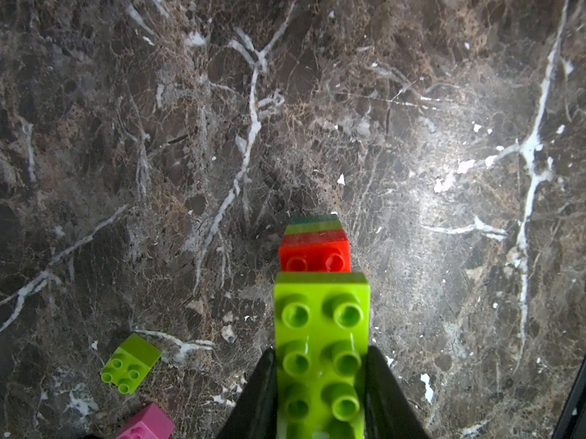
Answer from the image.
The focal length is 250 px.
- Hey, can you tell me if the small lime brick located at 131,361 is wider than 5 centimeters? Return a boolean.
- False
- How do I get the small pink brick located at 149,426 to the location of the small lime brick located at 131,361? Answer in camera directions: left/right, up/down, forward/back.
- Left: 0.6 centimeters, up: 6.2 centimeters, back: 1.3 centimeters.
